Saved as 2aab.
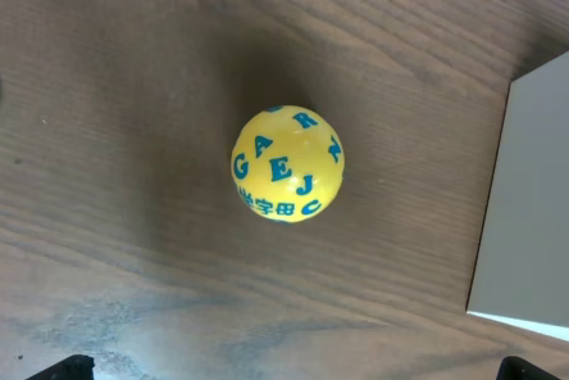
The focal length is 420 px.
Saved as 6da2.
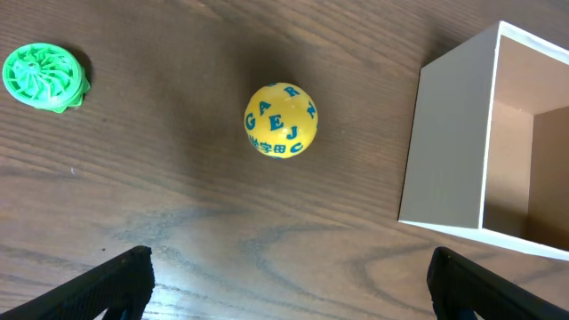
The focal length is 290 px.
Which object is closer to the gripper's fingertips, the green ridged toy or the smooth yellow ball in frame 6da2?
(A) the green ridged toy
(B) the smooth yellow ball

B

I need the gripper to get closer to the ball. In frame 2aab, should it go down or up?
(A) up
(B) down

A

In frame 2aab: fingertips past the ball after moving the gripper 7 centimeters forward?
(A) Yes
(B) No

B

